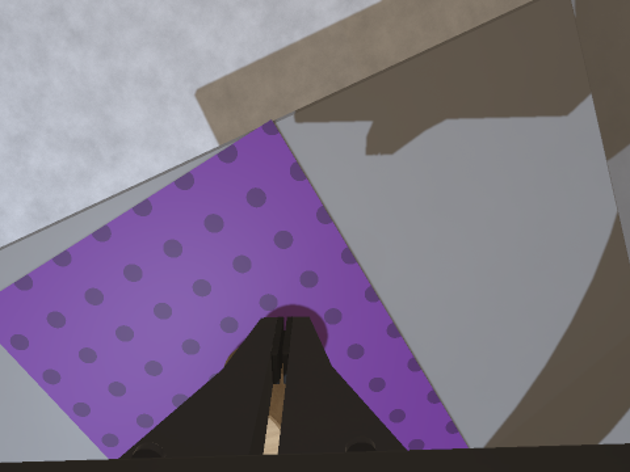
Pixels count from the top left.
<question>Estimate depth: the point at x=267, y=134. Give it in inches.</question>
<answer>8.8</answer>
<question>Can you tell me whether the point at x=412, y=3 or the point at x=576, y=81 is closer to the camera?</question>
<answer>point at x=576, y=81</answer>
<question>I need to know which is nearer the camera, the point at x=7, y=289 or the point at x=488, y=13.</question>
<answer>point at x=7, y=289</answer>
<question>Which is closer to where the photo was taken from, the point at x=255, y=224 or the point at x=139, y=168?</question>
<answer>point at x=255, y=224</answer>
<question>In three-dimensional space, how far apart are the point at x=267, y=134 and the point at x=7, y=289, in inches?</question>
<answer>8.3</answer>
